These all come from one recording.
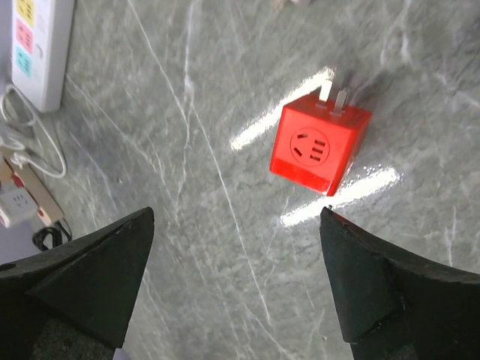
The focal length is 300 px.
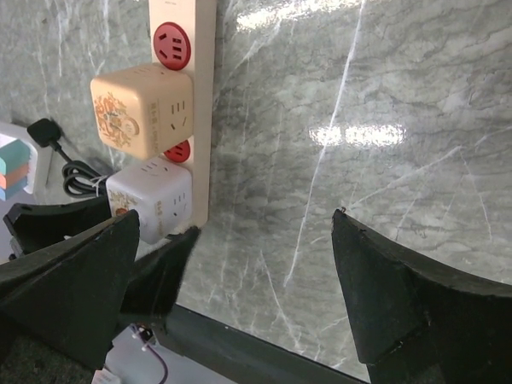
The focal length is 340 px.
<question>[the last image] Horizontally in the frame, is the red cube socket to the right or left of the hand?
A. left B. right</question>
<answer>A. left</answer>
